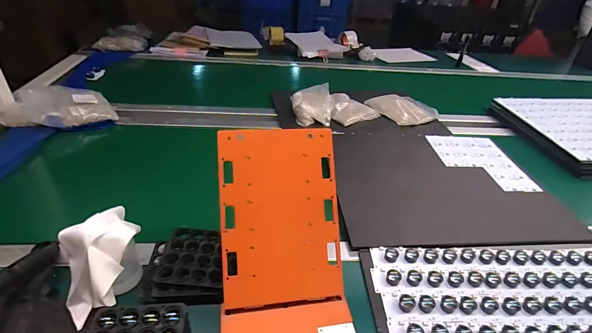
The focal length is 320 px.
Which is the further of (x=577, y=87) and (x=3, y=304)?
(x=577, y=87)

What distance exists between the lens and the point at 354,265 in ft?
1.764

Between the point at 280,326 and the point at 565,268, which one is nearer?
the point at 280,326

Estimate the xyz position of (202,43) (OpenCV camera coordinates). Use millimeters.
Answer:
(-383, -503, 1324)

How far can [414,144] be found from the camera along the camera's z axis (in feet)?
2.717

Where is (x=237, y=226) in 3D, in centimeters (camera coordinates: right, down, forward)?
(-7.7, 8.0, 42.9)

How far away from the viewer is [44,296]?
1.429 feet

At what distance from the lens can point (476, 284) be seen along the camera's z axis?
0.509 meters

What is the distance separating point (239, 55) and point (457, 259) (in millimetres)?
1134

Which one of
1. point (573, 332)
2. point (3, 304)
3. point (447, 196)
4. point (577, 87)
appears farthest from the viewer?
point (577, 87)

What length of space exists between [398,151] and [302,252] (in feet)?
1.528

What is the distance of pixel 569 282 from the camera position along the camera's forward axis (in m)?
0.524

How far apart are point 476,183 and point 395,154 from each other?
189mm

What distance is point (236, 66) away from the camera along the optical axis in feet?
4.259

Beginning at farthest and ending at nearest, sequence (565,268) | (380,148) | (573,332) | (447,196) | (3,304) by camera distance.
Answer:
(380,148), (447,196), (565,268), (573,332), (3,304)

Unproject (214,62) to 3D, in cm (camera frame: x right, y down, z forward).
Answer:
(-32.7, -41.5, 129.2)

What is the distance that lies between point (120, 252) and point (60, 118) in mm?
555

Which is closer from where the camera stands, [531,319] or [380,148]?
[531,319]

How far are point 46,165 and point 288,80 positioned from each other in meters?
0.862

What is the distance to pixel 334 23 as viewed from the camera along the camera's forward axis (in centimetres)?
254.9

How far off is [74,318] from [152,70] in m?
0.988

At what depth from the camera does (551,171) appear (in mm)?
877

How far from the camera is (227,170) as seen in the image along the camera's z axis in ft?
1.418
